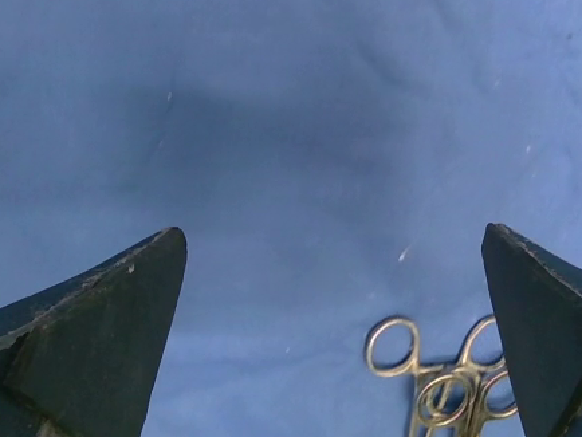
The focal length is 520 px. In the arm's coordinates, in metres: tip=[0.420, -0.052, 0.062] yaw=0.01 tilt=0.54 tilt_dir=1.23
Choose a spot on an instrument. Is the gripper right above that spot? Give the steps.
Instrument: at (467, 374)
Where the gripper would land: (316, 176)
Gap right in the picture: about 0.065 m
Gap up in the picture: about -0.102 m
Picture right, in the arm's axes = (cos(yaw), sin(yaw)) = (cos(0.01), sin(0.01)) = (1.000, 0.010)
Picture up, in the arm's axes = (-sin(yaw), cos(yaw)) = (-0.010, 1.000)
Move = gap right * picture right + gap up * picture up = 0.065 * (1.000, 0.010) + (-0.102) * (-0.010, 1.000) = (0.066, -0.101) m
New position = tip + move = (0.420, -0.052) + (0.066, -0.101) = (0.486, -0.153) m
Length of the move = sqrt(0.066^2 + (-0.101)^2) = 0.121 m
Lined up (within 0.02 m)? 0.121 >= 0.02, so no
